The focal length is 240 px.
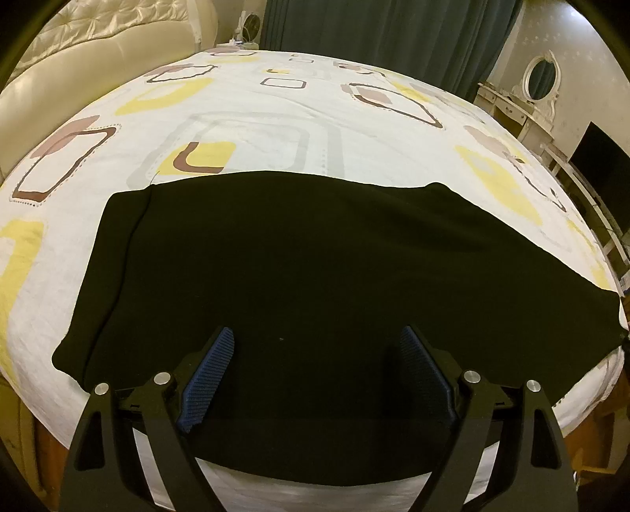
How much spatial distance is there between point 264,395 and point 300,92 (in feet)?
1.722

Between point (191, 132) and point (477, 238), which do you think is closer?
point (477, 238)

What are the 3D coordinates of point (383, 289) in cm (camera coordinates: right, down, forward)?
(4.1, 1.6, 14.5)

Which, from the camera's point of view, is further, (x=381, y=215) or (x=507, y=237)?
(x=507, y=237)

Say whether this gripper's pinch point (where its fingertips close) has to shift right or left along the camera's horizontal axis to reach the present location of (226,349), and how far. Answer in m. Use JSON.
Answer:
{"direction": "left", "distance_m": 0.041}

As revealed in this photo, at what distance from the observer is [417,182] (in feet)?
0.859

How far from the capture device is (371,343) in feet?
0.405

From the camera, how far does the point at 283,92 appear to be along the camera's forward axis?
15.87 inches

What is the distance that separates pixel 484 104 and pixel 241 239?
10.430 feet

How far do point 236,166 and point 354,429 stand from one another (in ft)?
0.797

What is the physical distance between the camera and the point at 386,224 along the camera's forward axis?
17.8 cm

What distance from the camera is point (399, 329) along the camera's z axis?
0.132 metres

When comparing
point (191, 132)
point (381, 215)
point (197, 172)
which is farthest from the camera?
point (191, 132)

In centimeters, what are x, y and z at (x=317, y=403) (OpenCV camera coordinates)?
(0.0, 6.6, 10.0)

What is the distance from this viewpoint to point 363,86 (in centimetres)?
56.0

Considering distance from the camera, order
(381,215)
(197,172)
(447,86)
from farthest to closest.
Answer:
(447,86) > (197,172) > (381,215)

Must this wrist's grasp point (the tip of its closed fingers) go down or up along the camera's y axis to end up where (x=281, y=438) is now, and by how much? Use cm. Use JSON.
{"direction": "down", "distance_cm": 4.1}

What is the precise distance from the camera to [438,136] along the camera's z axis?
40.4 centimetres

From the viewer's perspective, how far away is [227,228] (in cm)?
14.7

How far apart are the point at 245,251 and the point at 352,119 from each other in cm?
33.1

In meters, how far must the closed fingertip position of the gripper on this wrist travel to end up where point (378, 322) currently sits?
0.035

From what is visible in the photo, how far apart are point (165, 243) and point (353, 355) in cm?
13.2

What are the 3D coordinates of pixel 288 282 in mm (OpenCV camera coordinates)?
(-16, 11, 136)

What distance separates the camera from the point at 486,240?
20.2 centimetres

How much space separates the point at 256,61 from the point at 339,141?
30.25 inches

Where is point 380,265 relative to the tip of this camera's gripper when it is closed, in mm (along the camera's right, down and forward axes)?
(41, -33, 25)

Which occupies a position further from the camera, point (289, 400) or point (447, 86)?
point (447, 86)
